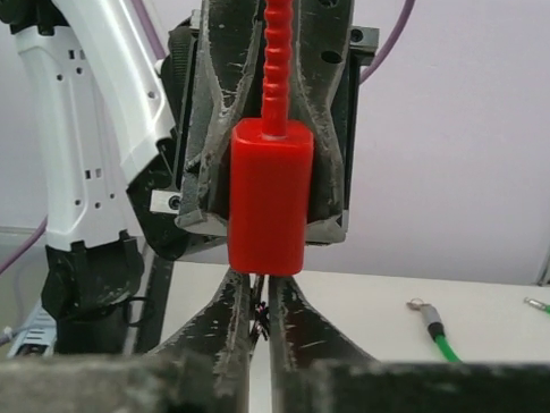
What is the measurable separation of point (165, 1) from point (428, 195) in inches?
20.42

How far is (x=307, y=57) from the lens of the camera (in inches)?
6.71

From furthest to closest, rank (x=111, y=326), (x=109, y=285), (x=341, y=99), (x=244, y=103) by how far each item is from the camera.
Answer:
1. (x=111, y=326)
2. (x=109, y=285)
3. (x=341, y=99)
4. (x=244, y=103)

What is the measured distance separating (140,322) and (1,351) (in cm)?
15.0

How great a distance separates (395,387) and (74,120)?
1.432 ft

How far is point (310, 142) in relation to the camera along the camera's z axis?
104mm

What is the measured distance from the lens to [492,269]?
914mm

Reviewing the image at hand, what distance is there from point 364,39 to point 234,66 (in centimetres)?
7.2

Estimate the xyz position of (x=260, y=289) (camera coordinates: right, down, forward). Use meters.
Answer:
(-0.004, 0.020, 0.119)

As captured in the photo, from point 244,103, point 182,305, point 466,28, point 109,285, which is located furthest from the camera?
point 466,28

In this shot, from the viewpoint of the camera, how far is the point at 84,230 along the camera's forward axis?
43.3 cm

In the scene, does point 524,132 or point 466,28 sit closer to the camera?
point 466,28

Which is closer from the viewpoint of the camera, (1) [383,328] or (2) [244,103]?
(2) [244,103]

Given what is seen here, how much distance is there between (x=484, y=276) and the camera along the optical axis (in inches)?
36.12

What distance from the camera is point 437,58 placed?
75.7cm

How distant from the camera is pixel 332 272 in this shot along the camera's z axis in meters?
0.87

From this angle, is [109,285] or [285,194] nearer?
[285,194]

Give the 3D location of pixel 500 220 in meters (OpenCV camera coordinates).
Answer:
(0.402, 0.026, 0.877)

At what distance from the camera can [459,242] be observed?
34.75 inches

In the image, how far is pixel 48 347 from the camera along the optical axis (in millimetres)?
527

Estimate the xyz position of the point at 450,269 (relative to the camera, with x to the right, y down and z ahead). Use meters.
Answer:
(0.322, 0.116, 0.902)

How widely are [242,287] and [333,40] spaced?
0.345 ft

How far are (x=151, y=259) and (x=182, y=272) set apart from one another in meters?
0.06
